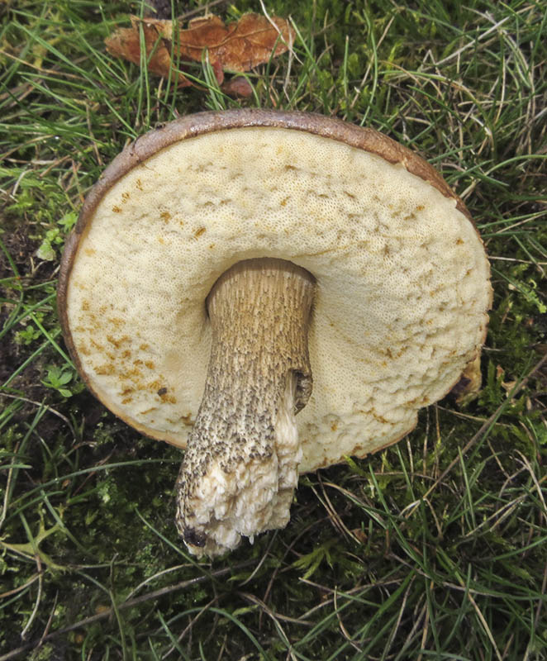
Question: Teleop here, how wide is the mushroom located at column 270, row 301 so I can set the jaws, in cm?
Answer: 11.0 centimeters.

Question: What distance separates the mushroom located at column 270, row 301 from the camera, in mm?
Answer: 175 millimeters.

